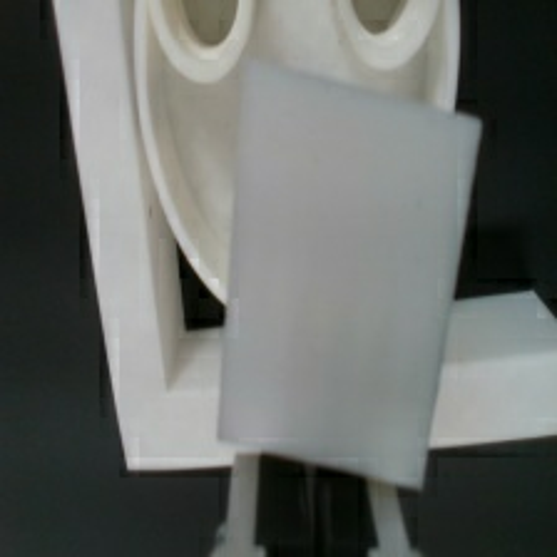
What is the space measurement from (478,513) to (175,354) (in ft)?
0.502

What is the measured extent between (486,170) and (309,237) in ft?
0.369

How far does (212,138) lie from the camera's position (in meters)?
0.150

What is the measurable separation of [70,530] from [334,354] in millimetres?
179

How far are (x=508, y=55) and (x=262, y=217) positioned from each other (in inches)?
4.91

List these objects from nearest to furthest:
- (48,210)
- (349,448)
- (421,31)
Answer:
(349,448) < (421,31) < (48,210)

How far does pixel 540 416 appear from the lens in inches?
5.82

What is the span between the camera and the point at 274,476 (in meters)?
0.071

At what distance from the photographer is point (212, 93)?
5.77 inches

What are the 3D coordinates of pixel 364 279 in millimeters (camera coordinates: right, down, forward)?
(17, 1, 82)

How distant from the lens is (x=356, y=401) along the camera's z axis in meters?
0.087

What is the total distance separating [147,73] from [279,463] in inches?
3.53

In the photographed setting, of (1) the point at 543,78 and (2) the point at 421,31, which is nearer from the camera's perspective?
(2) the point at 421,31

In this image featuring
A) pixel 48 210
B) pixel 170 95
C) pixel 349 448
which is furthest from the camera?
pixel 48 210

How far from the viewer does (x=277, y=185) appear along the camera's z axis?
7.8cm

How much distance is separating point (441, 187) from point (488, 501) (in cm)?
15.4

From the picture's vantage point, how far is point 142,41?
123mm

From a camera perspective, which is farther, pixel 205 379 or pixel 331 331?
pixel 205 379

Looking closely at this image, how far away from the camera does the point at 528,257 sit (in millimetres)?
167

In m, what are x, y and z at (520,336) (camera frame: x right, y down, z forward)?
(0.091, 0.013, 0.150)

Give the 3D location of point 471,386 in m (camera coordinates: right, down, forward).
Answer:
(0.070, 0.023, 0.146)

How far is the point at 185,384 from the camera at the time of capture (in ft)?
0.500

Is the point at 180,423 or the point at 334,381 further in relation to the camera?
the point at 180,423
